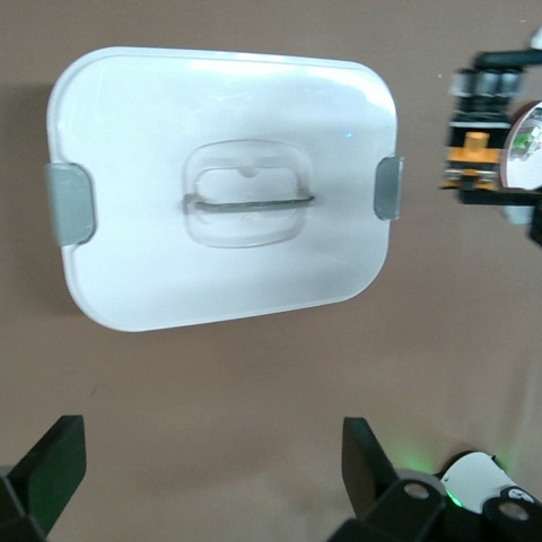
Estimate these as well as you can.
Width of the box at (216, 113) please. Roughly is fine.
~12 in
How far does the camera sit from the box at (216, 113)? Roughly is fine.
~15 in
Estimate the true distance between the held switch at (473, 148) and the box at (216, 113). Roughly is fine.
~8 in
